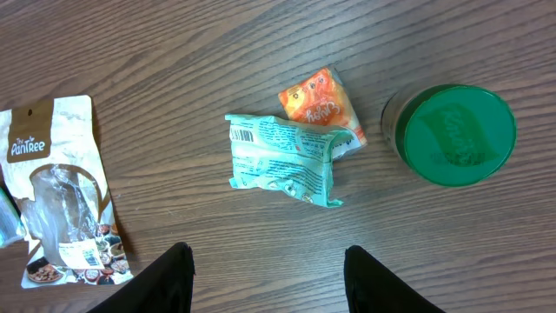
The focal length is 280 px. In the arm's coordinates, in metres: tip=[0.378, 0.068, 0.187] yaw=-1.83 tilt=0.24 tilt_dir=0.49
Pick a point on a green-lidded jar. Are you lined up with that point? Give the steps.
Green-lidded jar: pixel (450, 133)
Going straight down, the gripper lands at: (305, 152)
Gap right in the image ~ 0.093 m
Gap up in the image ~ 0.027 m
Image right, in the arm's axes = (cos(yaw), sin(yaw)) = (cos(-1.83), sin(-1.83)) = (-0.256, -0.967)
Image up, in the arm's axes = (-sin(yaw), cos(yaw)) = (0.967, -0.256)
Move = gap right * image right + gap up * image up = 0.093 * (-0.256, -0.967) + 0.027 * (0.967, -0.256) = (0.002, -0.097) m
New position = tip + move = (0.378, 0.068) + (0.002, -0.097) = (0.380, -0.029) m
Length of the move = sqrt(0.002**2 + (-0.097)**2) = 0.097 m
Lined up (within 0.02 m)? 0.097 >= 0.02, so no
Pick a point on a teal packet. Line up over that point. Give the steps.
Teal packet: pixel (282, 158)
Going straight down, the gripper lands at: (305, 152)
Gap right in the image ~ -0.020 m
Gap up in the image ~ -0.009 m
Image right, in the arm's axes = (cos(yaw), sin(yaw)) = (cos(-1.83), sin(-1.83)) = (-0.256, -0.967)
Image up, in the arm's axes = (-sin(yaw), cos(yaw)) = (0.967, -0.256)
Move = gap right * image right + gap up * image up = -0.020 * (-0.256, -0.967) + (-0.009) * (0.967, -0.256) = (-0.004, 0.022) m
New position = tip + move = (0.378, 0.068) + (-0.004, 0.022) = (0.374, 0.090) m
Length of the move = sqrt((-0.004)**2 + 0.022**2) = 0.022 m
Lined up to begin with (within 0.02 m)? 0.022 >= 0.02, so no
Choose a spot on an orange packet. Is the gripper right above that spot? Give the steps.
Orange packet: pixel (317, 103)
Going straight down, the gripper lands at: (305, 152)
Gap right in the image ~ 0.007 m
Gap up in the image ~ 0.039 m
Image right, in the arm's axes = (cos(yaw), sin(yaw)) = (cos(-1.83), sin(-1.83)) = (-0.256, -0.967)
Image up, in the arm's axes = (-sin(yaw), cos(yaw)) = (0.967, -0.256)
Move = gap right * image right + gap up * image up = 0.007 * (-0.256, -0.967) + 0.039 * (0.967, -0.256) = (0.036, -0.017) m
New position = tip + move = (0.378, 0.068) + (0.036, -0.017) = (0.414, 0.051) m
Length of the move = sqrt(0.036**2 + (-0.017)**2) = 0.040 m
Lined up (within 0.02 m)? 0.040 >= 0.02, so no
